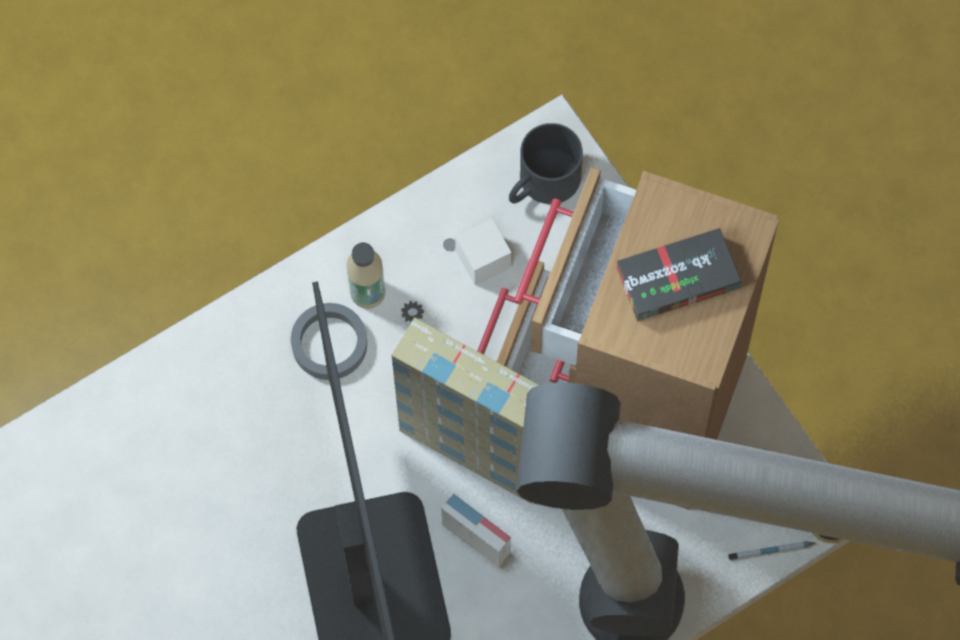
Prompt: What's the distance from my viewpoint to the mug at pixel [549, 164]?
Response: 395 centimeters.

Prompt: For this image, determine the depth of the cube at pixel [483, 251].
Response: 385 centimeters.

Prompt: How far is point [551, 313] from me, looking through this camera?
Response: 340 centimeters.

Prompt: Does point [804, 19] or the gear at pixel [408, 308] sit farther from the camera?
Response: Point [804, 19].

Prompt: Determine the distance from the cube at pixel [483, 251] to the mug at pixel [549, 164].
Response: 18 centimeters.

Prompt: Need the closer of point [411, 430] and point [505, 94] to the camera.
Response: Point [411, 430].

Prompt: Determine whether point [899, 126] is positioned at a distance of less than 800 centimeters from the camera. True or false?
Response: True.

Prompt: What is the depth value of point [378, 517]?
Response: 377 centimeters.

